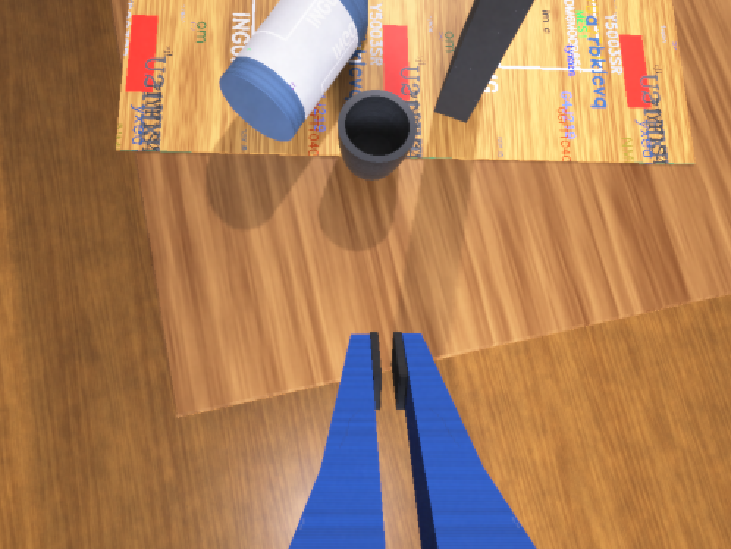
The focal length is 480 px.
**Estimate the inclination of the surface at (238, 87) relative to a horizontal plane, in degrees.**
90

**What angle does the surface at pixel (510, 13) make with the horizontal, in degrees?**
90

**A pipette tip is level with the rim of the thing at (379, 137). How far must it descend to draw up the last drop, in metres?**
0.036

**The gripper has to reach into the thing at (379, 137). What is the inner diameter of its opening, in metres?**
0.042

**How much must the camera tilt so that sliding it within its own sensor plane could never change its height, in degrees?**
15

